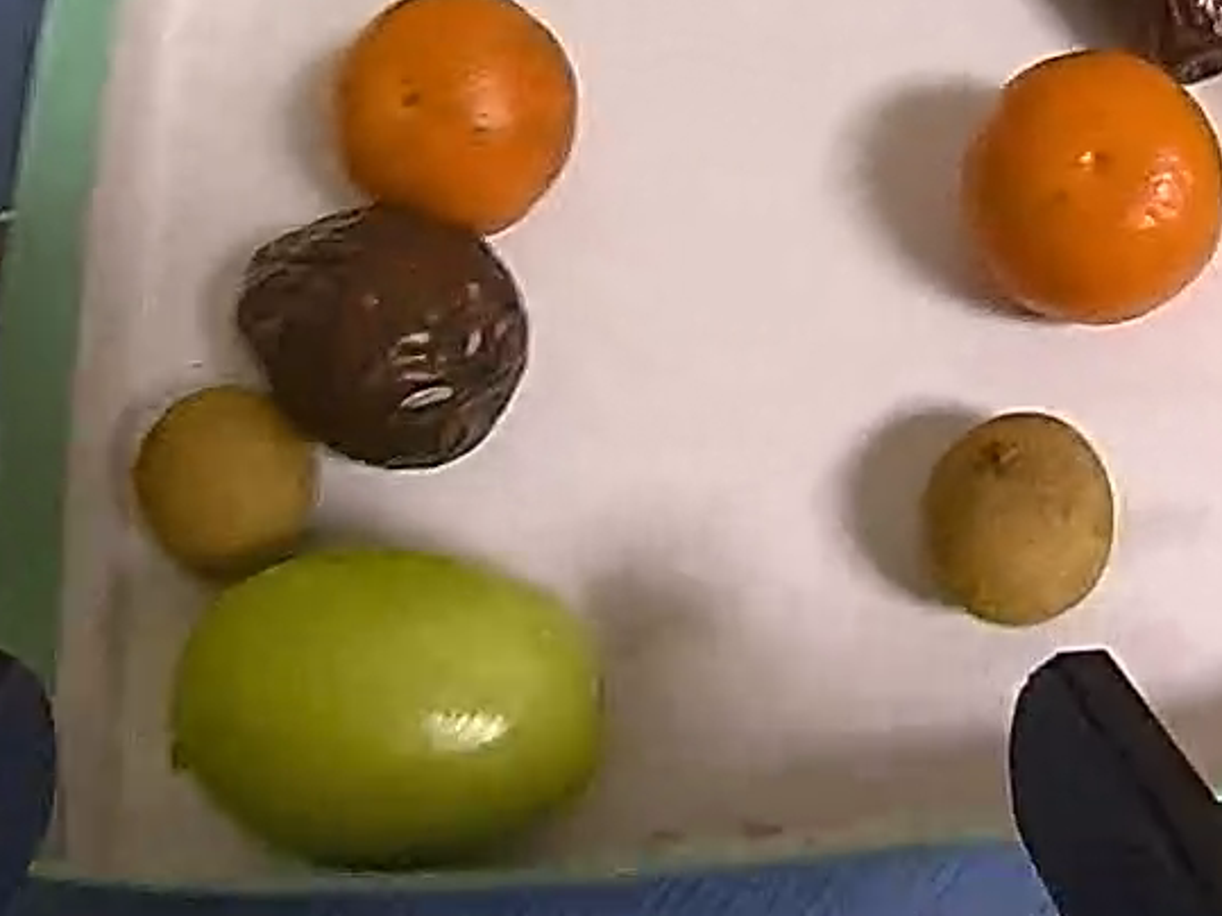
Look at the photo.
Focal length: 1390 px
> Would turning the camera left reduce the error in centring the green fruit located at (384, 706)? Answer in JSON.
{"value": "yes"}
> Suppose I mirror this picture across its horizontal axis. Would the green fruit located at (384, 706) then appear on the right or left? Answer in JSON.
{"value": "left"}
